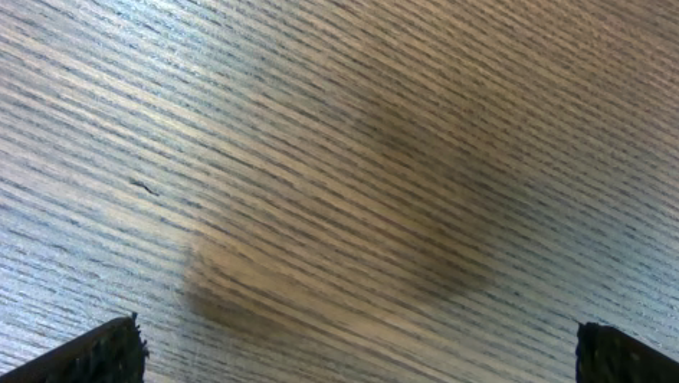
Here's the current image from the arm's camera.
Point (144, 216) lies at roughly 11 cm from the camera.
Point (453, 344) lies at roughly 12 cm from the camera.
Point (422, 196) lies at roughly 11 cm from the camera.
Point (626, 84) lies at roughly 11 cm from the camera.
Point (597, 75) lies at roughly 11 cm from the camera.
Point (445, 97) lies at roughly 11 cm from the camera.
